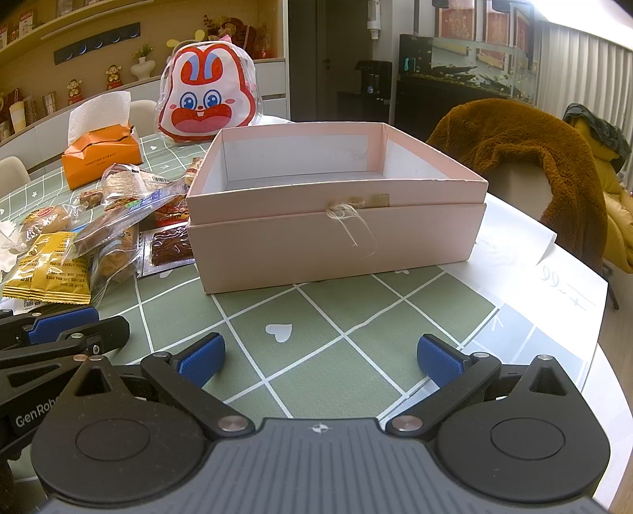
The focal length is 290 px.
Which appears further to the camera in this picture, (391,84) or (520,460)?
(391,84)

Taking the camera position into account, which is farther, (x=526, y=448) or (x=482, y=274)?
(x=482, y=274)

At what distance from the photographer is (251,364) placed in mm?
145

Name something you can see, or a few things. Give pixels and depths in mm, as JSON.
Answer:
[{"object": "brown furry coat", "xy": [526, 158], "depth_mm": 455}, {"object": "box", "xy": [336, 233], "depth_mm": 174}]

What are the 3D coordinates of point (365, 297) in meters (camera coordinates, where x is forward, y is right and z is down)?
(0.184, 0.029, 0.019)

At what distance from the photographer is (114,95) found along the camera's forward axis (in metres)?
0.370

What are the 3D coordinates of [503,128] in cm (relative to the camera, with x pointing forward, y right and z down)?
(51.3, 41.0, -31.1)

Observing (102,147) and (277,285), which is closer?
(277,285)

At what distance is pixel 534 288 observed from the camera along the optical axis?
187 mm

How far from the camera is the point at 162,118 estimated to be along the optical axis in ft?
1.551

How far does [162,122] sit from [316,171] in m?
0.381

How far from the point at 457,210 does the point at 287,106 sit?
1453 millimetres

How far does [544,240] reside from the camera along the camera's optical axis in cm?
22.8

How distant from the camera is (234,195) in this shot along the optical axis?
14.8cm

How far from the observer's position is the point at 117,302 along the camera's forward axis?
17.7 cm

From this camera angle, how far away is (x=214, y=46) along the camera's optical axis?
1.363 feet

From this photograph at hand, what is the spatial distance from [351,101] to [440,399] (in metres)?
2.527

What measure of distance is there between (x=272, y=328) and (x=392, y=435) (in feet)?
0.388
